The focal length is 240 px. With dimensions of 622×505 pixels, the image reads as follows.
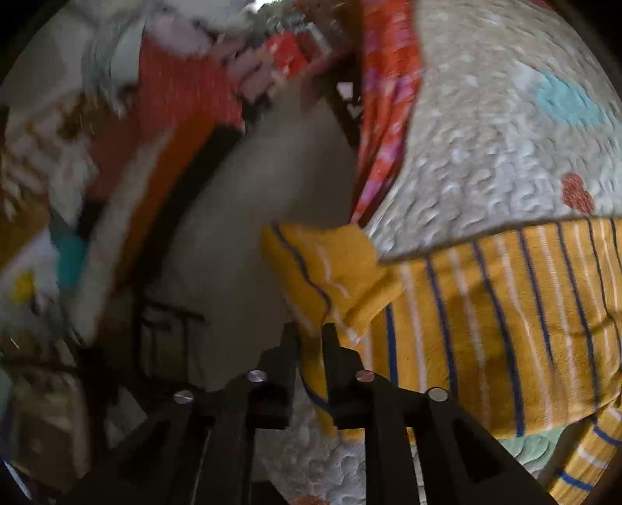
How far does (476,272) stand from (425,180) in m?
0.082

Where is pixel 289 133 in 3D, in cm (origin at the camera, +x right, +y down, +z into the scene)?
(-8.5, -64.2, 103.1)

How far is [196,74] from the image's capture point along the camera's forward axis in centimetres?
71.7

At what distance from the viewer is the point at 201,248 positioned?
40.36 inches

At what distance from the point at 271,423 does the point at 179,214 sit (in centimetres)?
139.0

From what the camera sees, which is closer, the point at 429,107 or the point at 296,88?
the point at 429,107

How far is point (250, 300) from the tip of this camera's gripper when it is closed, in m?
0.670

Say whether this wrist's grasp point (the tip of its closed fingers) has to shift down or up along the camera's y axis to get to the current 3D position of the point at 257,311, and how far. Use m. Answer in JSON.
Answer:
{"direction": "down", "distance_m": 0.106}

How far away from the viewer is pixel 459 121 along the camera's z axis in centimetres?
14.4

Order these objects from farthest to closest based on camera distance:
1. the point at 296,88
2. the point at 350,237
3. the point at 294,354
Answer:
the point at 296,88, the point at 350,237, the point at 294,354

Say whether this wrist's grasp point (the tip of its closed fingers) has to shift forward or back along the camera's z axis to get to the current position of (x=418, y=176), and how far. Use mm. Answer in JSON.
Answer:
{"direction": "forward", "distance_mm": 31}

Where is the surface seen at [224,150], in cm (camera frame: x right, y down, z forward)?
(-43.6, -61.6, 111.3)

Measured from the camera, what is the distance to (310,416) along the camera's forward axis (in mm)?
122

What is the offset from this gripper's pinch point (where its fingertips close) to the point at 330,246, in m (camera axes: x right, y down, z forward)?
(0.013, -0.049, 0.014)

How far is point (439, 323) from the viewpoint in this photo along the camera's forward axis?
11.0 cm

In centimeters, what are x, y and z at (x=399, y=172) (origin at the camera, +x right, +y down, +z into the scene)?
(7.4, -7.5, 17.0)

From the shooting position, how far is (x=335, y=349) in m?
0.092

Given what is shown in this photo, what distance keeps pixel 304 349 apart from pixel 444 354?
73 mm

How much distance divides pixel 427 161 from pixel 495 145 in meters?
0.063

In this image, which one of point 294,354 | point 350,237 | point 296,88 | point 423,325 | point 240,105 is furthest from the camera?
point 296,88

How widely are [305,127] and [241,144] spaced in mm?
426

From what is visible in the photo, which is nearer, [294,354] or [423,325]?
[294,354]

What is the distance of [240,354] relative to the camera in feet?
2.330

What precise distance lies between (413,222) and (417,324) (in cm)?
7.2

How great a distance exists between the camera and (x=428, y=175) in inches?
6.12

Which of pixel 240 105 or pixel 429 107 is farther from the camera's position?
pixel 240 105

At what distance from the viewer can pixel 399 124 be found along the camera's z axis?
0.570 feet
